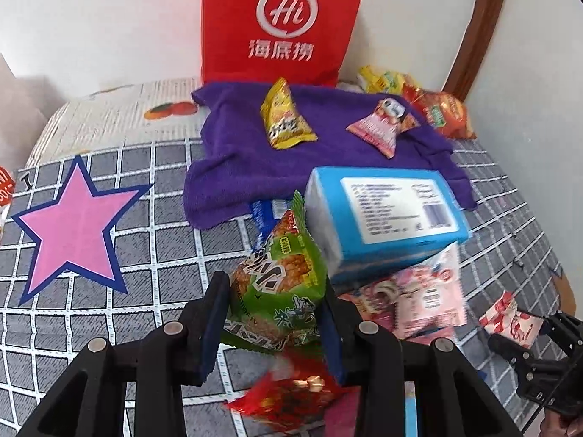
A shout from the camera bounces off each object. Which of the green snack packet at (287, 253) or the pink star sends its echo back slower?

the pink star

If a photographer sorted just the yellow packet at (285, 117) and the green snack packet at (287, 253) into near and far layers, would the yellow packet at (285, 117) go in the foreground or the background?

the background

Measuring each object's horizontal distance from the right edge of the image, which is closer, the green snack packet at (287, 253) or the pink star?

the green snack packet

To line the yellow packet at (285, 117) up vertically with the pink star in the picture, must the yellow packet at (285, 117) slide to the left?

yes

